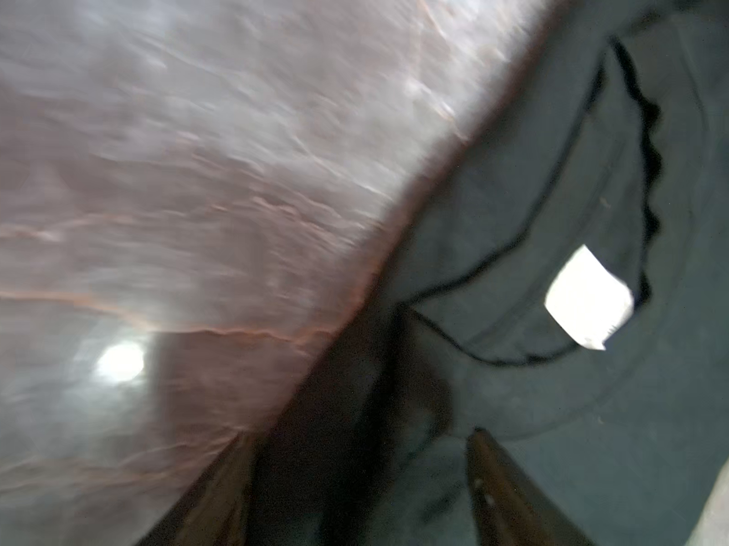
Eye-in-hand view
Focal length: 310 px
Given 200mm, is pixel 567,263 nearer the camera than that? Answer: yes
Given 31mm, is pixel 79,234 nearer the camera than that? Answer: no
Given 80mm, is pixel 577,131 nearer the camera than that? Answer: no
